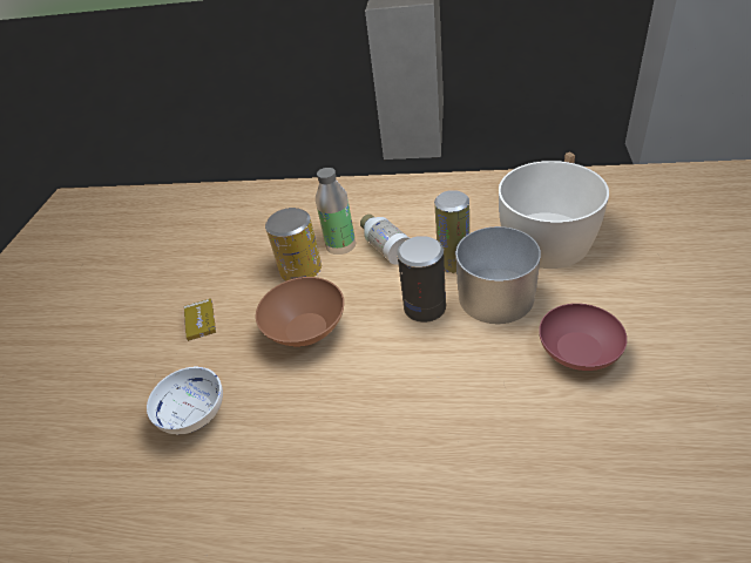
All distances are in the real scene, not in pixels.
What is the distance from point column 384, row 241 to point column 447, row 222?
0.130 m.
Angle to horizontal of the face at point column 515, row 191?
84 deg.
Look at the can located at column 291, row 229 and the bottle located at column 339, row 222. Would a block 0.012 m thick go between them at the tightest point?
Yes.
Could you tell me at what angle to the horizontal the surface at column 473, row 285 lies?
90 deg.
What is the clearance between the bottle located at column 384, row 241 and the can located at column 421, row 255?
0.079 m.
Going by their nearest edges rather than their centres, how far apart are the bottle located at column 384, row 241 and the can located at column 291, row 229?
0.085 m.
